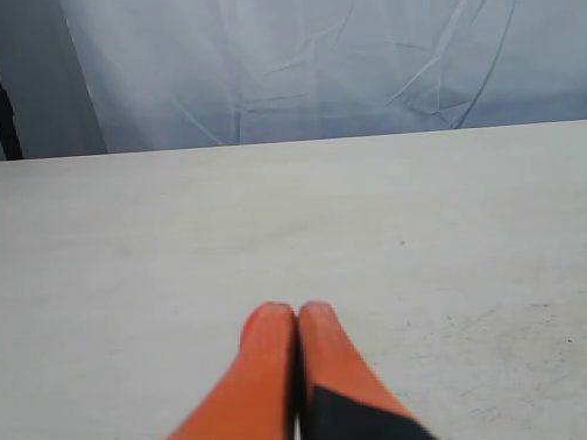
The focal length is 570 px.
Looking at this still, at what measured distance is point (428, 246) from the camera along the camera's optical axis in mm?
461

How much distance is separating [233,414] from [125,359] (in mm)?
326

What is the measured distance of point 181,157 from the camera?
640 mm

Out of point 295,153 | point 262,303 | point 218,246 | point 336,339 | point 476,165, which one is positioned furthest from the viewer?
point 295,153

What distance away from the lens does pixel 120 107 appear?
704 mm

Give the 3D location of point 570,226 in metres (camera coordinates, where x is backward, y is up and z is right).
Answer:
(-0.470, -0.005, 0.224)

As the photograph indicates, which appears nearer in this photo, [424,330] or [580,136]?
[424,330]

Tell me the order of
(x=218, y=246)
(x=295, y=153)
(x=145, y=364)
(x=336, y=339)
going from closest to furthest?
(x=336, y=339) < (x=145, y=364) < (x=218, y=246) < (x=295, y=153)

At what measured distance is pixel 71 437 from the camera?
0.332 m

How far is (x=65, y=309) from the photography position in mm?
428

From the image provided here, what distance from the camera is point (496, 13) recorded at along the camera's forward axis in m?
0.638

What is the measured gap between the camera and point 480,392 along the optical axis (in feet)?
1.103

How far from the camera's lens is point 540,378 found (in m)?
0.342

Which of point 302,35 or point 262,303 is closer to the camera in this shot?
point 262,303

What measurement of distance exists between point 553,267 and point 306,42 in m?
0.376

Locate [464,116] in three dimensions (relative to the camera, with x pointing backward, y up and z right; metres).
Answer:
(-0.699, 0.126, 0.208)

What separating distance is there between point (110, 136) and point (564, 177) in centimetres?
52.4

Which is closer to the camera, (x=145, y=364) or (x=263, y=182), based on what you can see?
(x=145, y=364)

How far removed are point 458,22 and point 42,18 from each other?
0.473 metres

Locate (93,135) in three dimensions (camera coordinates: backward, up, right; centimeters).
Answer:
(-72.6, 10.8, -25.4)

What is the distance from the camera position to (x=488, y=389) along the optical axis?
0.338 m

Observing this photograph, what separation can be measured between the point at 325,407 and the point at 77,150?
0.728m

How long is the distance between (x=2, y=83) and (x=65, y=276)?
355 millimetres
